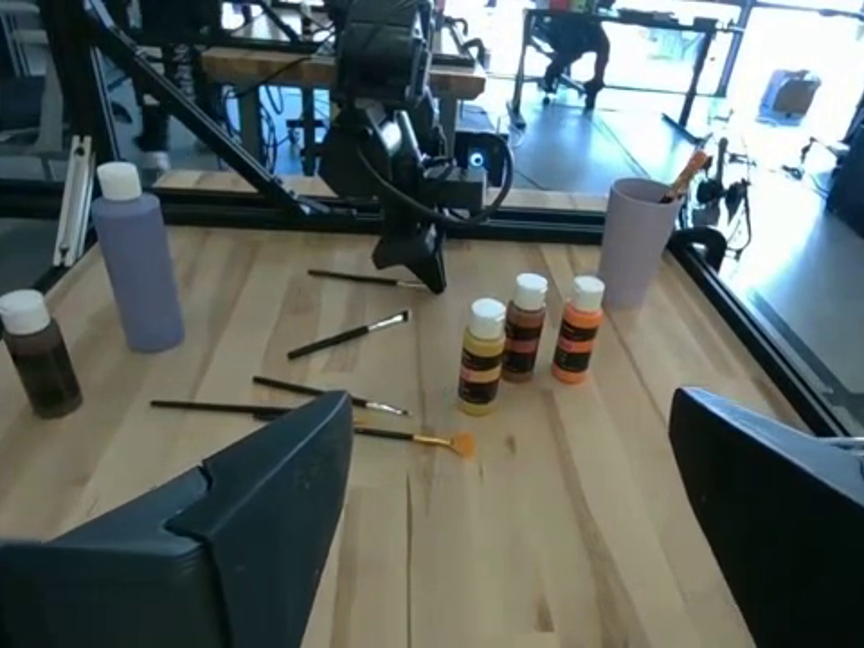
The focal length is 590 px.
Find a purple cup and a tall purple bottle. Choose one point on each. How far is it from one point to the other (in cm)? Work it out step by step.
Purple cup: at (639, 218), depth: about 60.6 cm
Tall purple bottle: at (126, 209), depth: about 45.4 cm
Offset across the image: about 44.6 cm
Depth offset = 60.6 - 45.4 = 15.2 cm
Total distance = sqrt(offset across the image^2 + depth offset^2) = sqrt(44.6^2 + 15.2^2) = 47.1 cm
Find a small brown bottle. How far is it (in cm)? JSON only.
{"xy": [35, 342], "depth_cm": 41.3}
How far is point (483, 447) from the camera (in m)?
0.465
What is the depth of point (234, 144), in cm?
68.8
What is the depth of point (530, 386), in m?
0.536
